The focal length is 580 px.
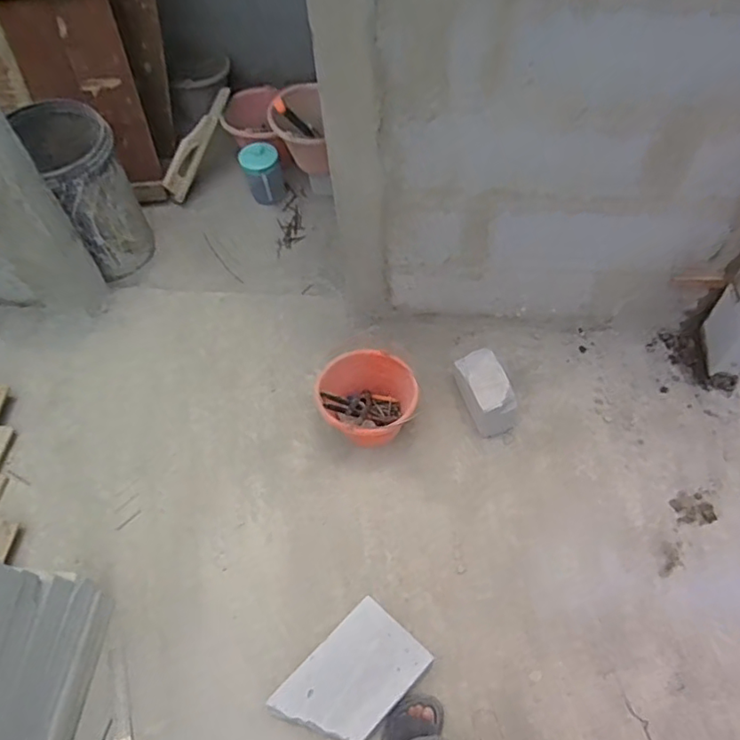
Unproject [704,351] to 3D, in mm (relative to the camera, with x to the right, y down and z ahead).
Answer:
(958, -45, 1607)

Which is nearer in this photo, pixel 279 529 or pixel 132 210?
pixel 279 529

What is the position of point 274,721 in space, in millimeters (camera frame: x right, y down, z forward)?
(-201, 740, 1121)

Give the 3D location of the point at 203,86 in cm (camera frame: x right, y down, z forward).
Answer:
(-58.3, -98.7, 236.8)

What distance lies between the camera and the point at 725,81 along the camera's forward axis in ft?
3.720

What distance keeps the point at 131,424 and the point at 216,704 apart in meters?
0.817

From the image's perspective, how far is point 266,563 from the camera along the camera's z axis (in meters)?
1.388

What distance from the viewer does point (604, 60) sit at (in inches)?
44.17

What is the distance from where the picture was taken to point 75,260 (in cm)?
178.1

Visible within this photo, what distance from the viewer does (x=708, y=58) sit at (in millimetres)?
1108

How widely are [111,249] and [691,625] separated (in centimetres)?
192.5

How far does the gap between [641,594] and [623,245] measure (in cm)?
88.5

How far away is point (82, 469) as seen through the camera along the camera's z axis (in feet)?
5.243

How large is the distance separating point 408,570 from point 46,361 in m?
1.242

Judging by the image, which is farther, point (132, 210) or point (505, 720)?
point (132, 210)

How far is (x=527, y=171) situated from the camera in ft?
4.321

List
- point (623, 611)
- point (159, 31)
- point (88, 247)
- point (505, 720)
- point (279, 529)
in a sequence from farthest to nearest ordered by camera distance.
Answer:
point (159, 31) > point (88, 247) > point (279, 529) > point (623, 611) > point (505, 720)

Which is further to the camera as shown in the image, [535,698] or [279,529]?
[279,529]

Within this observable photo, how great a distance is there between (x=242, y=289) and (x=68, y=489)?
0.783m

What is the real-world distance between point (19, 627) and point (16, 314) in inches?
44.22

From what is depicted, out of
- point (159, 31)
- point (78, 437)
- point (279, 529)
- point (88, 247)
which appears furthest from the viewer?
point (159, 31)

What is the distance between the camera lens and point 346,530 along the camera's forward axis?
142.9 centimetres

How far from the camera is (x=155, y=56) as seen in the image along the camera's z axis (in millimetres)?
2202
